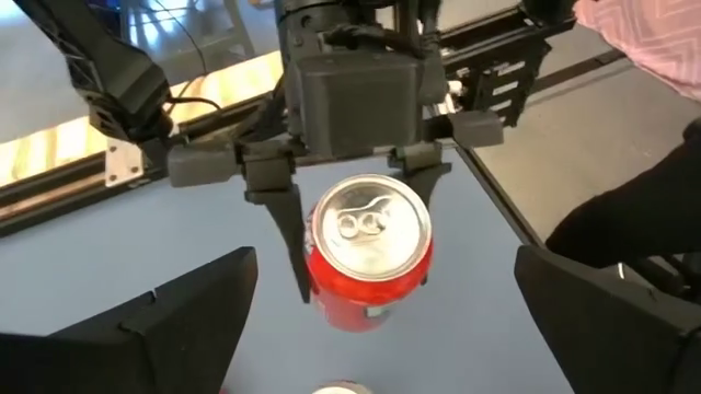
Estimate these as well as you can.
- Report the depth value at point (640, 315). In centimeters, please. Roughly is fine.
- 7 cm
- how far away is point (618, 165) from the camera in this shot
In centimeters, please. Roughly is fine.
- 146 cm
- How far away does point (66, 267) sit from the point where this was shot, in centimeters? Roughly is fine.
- 44 cm
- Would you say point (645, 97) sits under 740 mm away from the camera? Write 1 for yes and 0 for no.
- 0
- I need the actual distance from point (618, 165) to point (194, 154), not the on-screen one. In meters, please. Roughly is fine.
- 1.74 m
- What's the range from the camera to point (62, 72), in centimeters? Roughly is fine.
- 186 cm
